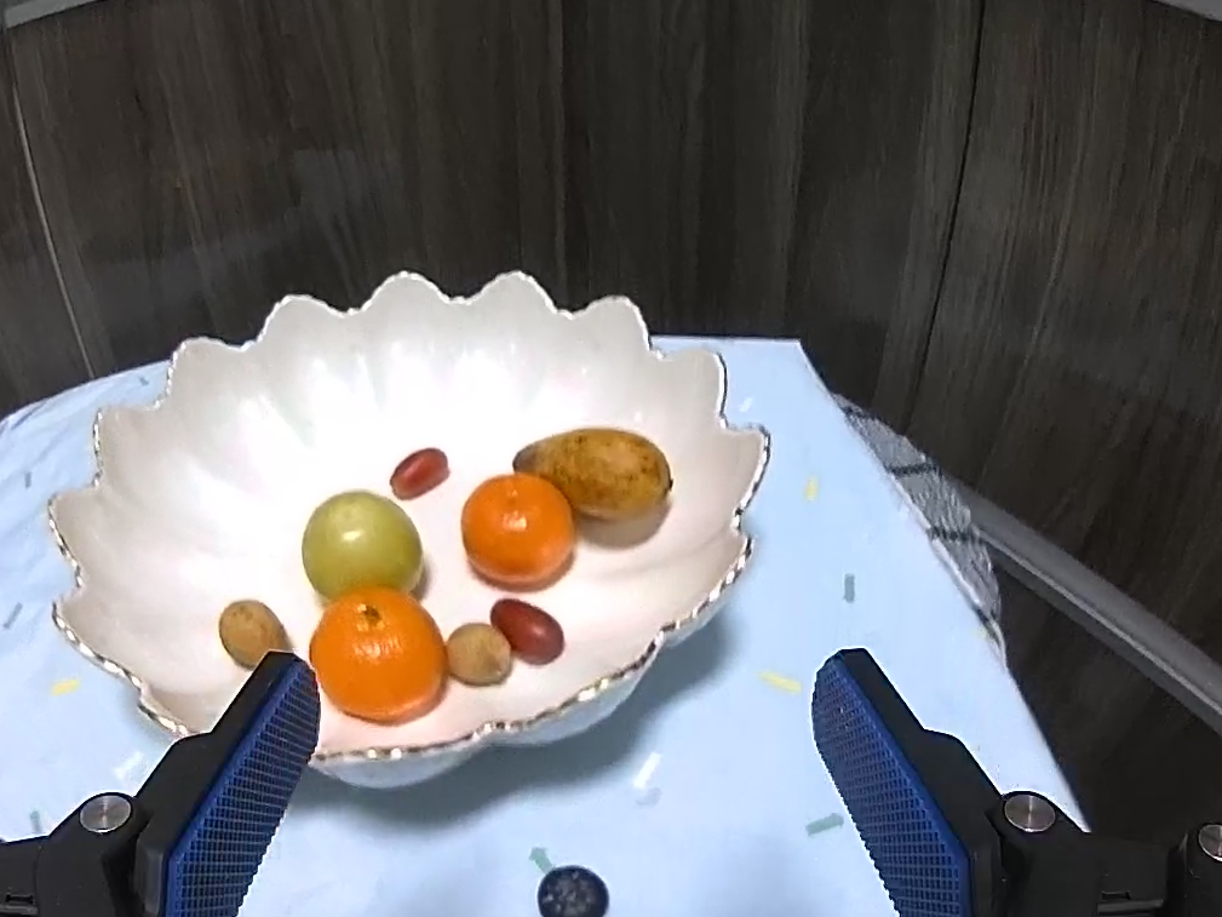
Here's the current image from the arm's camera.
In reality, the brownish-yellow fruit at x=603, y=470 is 3.6 cm wide.
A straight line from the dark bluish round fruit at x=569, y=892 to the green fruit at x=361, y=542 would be 14.5 cm long.
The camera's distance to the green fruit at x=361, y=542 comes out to 27.1 cm.
